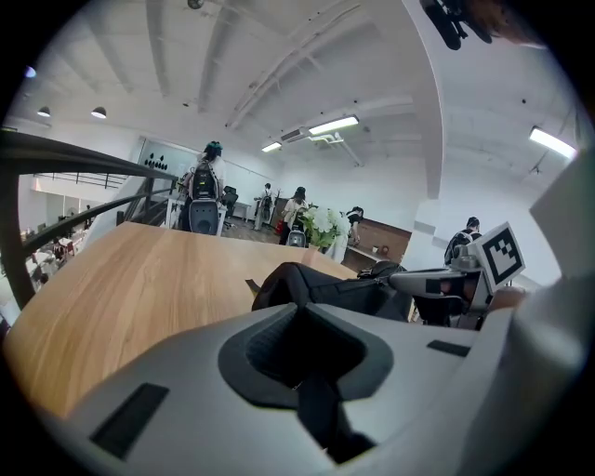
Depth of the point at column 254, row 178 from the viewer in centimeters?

~552cm

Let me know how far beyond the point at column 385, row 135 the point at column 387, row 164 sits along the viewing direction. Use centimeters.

~54cm

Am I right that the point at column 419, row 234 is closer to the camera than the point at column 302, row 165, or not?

yep

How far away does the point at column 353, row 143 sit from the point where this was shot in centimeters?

~302cm

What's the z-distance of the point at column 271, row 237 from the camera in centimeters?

~437cm

